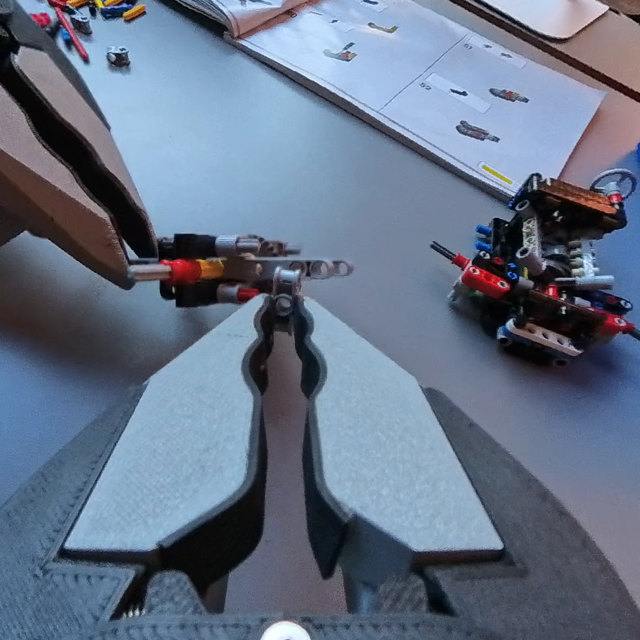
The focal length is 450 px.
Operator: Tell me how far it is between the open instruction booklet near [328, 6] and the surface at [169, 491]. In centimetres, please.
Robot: 45.9
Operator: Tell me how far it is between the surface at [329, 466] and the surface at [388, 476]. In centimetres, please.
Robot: 1.0
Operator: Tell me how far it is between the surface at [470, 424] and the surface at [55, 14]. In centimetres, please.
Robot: 41.3
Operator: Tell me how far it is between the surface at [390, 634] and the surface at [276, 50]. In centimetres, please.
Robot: 39.6
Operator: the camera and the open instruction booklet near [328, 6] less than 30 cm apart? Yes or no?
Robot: No
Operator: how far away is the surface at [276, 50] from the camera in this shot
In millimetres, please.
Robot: 359
